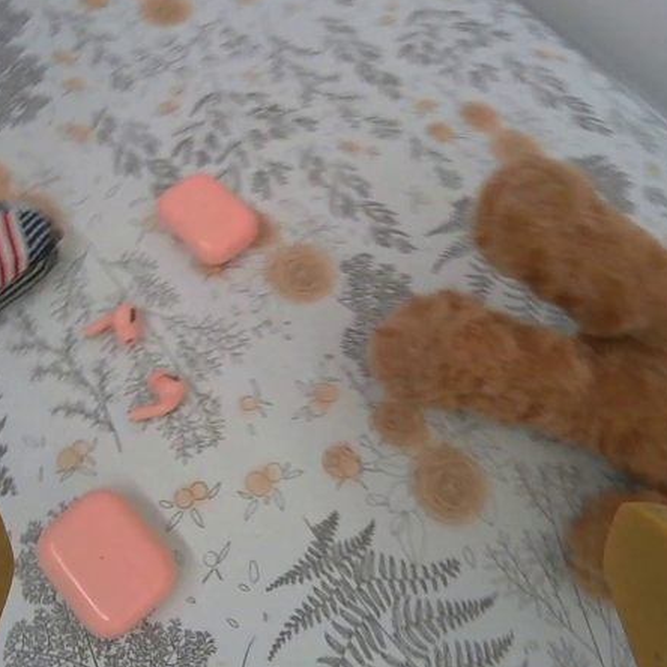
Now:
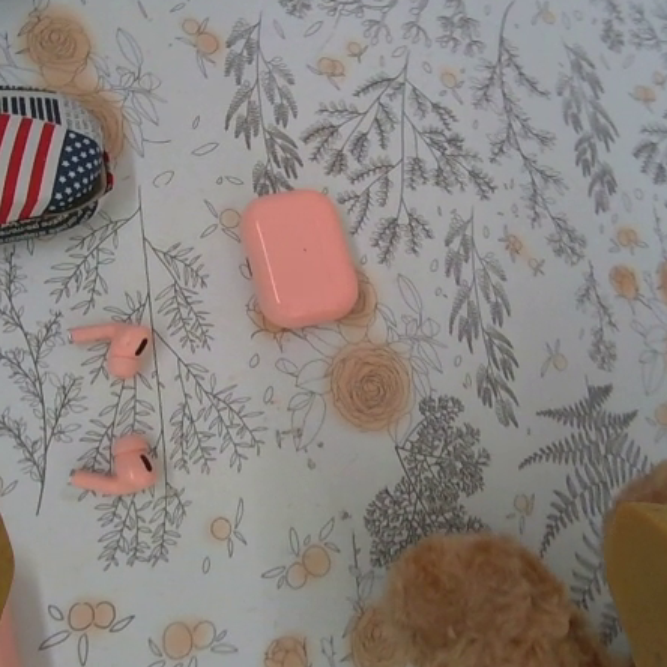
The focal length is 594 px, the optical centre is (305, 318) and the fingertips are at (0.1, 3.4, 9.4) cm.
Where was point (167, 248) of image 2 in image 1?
[119, 259]
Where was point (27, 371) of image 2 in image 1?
[68, 371]
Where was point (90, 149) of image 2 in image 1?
[38, 214]
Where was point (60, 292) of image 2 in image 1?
[64, 316]
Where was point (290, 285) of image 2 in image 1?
[210, 234]
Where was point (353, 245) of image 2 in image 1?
[241, 198]
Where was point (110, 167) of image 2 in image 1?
[57, 225]
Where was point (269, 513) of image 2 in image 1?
[276, 378]
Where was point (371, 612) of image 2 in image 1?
[382, 405]
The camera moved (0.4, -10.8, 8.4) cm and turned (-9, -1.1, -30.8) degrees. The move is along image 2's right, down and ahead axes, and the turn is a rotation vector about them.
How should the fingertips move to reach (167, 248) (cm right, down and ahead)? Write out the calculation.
Same point in image 1: (119, 259)
Lens distortion: small
With the camera's turn undone = (119, 259) rotated by (9, 1.1, 30.8) degrees = (207, 79)
Shift in y = 79 − 248 = -169 px
Pixels from centre = 79 − 318 = -239 px
Depth = (focal length × move down − pixels from centre × move ahead) / shift = (594 × (-10.8) − (-239) × 8.4) / (-169) = (-6415.2 − (-2007.6)) / (-169) = -4407.6 / (-169) = 26.1 cm
Right of the camera = (x − centre x) × depth / focal length = (167 − 305) × 26.1 / 594 = -6.1 cm
Down from the camera = (y − centre y) × depth / focal length = (248 − 318) × 26.1 / 594 = -3.1 cm
From the fingertips = (right, down, depth) − fingertips = (-6.1, -3.1, 26.1) − (0.1, 3.4, 9.4) = (-6.2, -6.5, 16.7) cm
Between the fingers? no
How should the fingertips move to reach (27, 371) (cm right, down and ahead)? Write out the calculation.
Same point in image 1: (68, 371)
Lens distortion: small
With the camera's turn undone = (68, 371) rotated by (9, 1.1, 30.8) degrees = (108, 155)
Shift in y = 155 − 371 = -216 px
Pixels from centre = 155 − 318 = -163 px
Depth = (focal length × move down − pixels from centre × move ahead) / shift = (594 × (-10.8) − (-163) × 8.4) / (-216) = (-6415.2 − (-1369.2)) / (-216) = -5046 / (-216) = 23.4 cm
Right of the camera = (x − centre x) × depth / focal length = (27 − 305) × 23.4 / 594 = -11.0 cm
Down from the camera = (y − centre y) × depth / focal length = (371 − 318) × 23.4 / 594 = 2.1 cm
From the fingertips = (right, down, depth) − fingertips = (-11.0, 2.1, 23.4) − (0.1, 3.4, 9.4) = (-11.1, -1.3, 14.0) cm
Between the fingers? no
